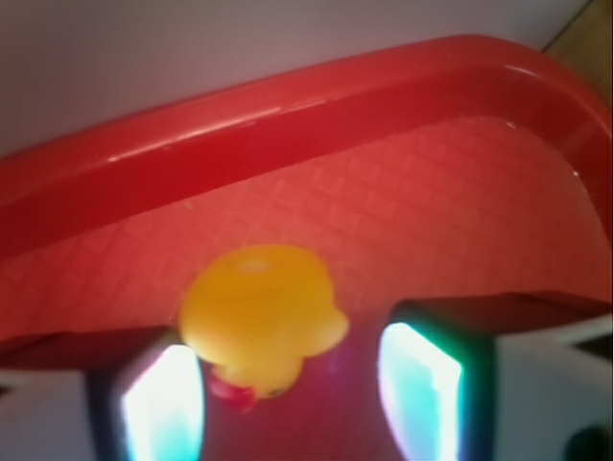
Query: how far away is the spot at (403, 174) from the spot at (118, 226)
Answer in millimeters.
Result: Close to 80 mm.
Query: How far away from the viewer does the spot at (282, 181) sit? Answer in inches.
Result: Estimated at 3 in.
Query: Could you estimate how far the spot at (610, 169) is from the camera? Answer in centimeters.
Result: The spot at (610, 169) sits about 9 cm away.
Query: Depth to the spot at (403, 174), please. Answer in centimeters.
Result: Looks like 9 cm.
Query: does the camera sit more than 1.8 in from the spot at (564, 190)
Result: Yes.
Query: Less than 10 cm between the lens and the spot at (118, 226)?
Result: Yes.
